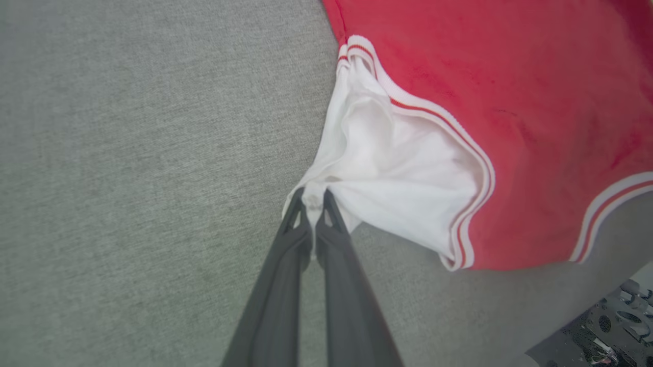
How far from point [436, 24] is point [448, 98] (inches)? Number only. 2.5
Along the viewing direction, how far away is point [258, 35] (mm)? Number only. 160
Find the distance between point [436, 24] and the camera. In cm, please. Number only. 18.0
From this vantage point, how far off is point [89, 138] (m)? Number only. 0.130
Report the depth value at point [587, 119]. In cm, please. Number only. 17.5
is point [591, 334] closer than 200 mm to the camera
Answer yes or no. No.
